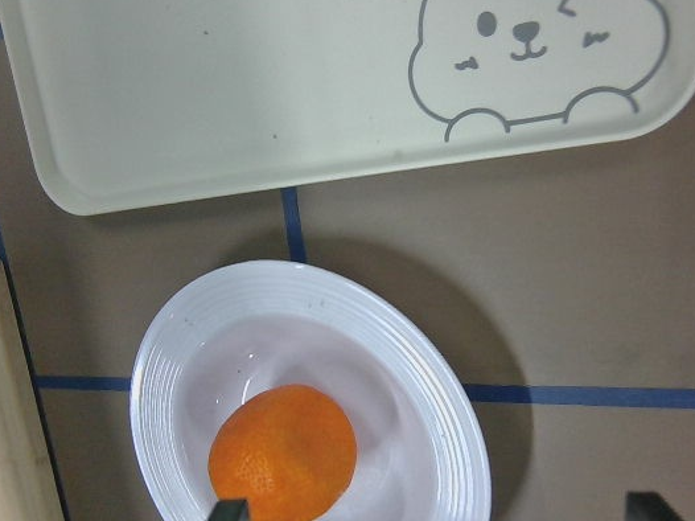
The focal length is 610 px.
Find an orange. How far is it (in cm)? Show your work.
Pixel: (284, 450)
Edges: (236, 409), (332, 504)
Size in the image = sqrt((332 - 236)^2 + (504 - 409)^2) = 135 px
True size ≈ 7.0 cm
Distance from the camera = focal length * true size / size in the image = 610 * 7.0 / 135 = 31.6 cm
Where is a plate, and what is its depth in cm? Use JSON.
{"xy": [255, 327], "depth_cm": 33.5}
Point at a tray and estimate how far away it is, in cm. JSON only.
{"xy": [172, 86], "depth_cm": 34.1}
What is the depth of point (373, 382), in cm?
32.6
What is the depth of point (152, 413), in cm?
36.4
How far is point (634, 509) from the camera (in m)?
0.14
